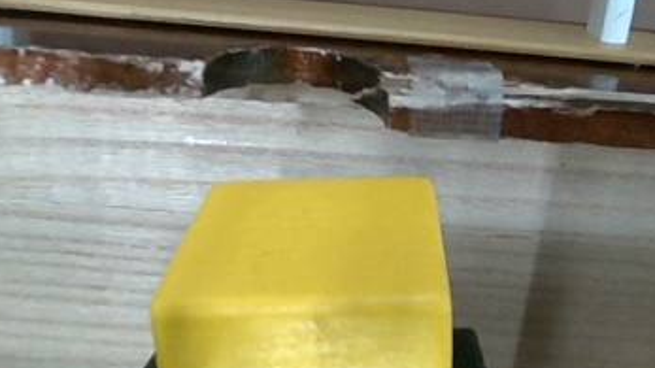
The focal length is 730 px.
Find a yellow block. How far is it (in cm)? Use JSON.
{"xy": [301, 306], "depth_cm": 11.5}
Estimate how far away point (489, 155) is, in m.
0.232
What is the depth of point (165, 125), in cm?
22.4
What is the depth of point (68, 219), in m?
0.234
